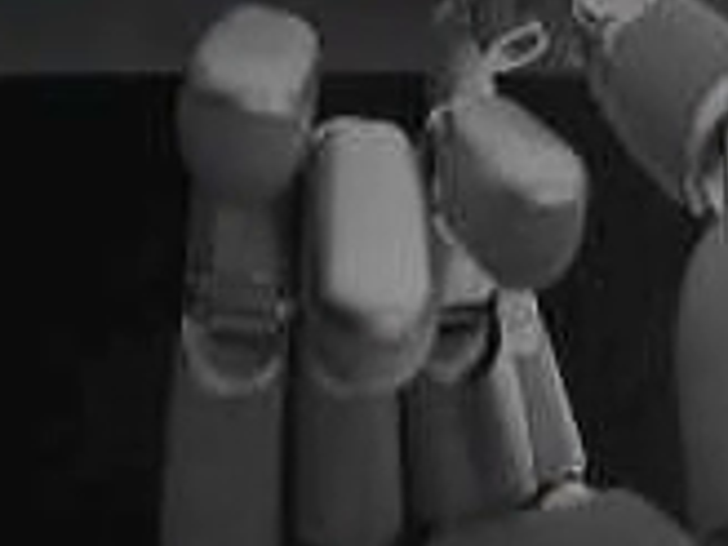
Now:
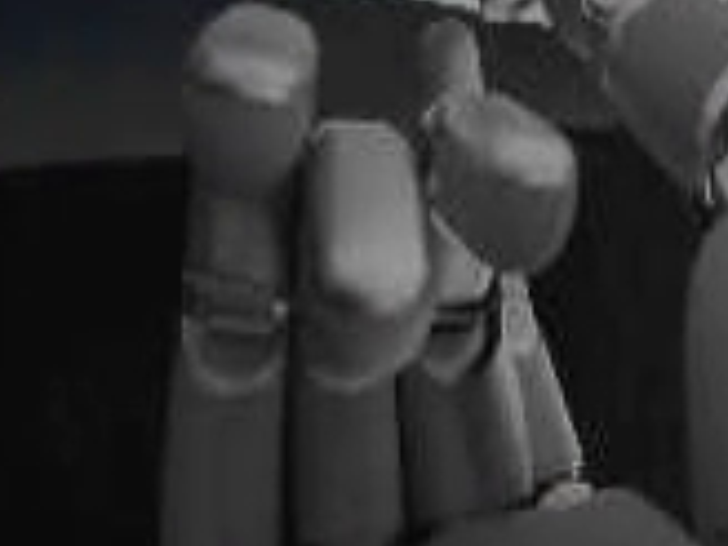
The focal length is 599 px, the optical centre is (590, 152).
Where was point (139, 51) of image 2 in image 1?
out of view
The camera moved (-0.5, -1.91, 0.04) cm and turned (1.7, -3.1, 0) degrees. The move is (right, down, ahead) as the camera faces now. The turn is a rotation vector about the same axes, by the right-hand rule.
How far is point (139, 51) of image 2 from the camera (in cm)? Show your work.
Match in image 1: out of view, so can't triangulate
Depth ≈ 14.3 cm
